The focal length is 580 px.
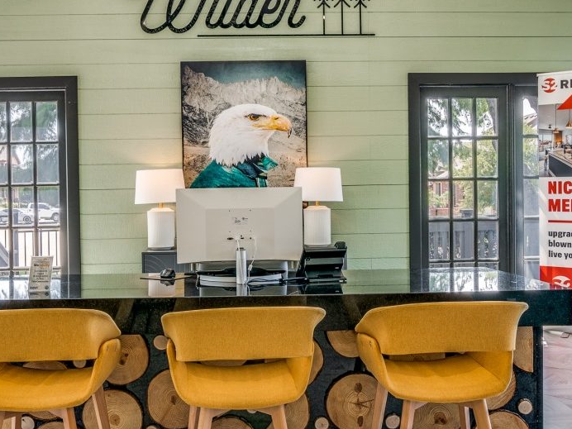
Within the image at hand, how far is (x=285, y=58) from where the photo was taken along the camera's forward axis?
478 centimetres

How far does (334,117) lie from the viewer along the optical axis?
190 inches

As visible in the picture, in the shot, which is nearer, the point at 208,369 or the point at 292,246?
the point at 208,369

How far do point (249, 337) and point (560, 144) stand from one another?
3.62 m

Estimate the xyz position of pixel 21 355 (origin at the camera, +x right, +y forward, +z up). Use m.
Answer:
(-0.98, 2.12, -0.52)

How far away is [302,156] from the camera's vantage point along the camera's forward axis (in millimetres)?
4773

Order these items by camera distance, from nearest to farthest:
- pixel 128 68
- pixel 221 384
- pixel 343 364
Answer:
pixel 221 384, pixel 343 364, pixel 128 68

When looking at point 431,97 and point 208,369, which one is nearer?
point 208,369

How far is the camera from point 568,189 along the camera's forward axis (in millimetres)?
4717

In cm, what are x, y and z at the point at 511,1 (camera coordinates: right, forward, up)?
(185, 495, 177)

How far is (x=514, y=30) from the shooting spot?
4961 mm

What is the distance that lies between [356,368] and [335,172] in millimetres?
2088

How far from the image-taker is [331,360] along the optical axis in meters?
2.65

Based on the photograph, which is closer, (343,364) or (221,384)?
(221,384)

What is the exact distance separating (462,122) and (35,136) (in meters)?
3.56

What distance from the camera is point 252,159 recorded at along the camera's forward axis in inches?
185

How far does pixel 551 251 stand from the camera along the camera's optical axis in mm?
4835

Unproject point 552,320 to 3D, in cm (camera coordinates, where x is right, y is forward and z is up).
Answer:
(113, 257, -45)

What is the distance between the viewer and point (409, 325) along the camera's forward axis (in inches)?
87.3

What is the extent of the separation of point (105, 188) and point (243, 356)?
299cm

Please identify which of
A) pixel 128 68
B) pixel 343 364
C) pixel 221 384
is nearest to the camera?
pixel 221 384

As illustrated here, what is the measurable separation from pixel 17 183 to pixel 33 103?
26.4 inches

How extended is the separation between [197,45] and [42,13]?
1280 millimetres
